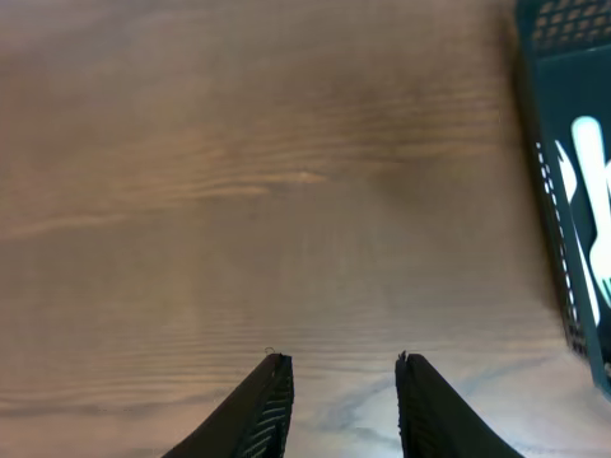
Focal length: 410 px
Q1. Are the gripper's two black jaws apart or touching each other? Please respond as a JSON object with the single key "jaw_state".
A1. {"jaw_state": "apart"}

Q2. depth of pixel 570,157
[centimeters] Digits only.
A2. 33.2

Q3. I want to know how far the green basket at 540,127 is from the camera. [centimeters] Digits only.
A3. 28.4

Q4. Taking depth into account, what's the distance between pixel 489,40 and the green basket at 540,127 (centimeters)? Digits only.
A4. 13.6

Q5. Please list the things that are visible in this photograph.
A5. The photograph shows a brown wood-grained surface, a dark green container with perforated sides, white utensils inside it, and two black ridged gripper fingers.

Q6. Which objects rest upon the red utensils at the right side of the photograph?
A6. The utensils at the right are white rather than red, and no objects are plainly seen resting upon them.

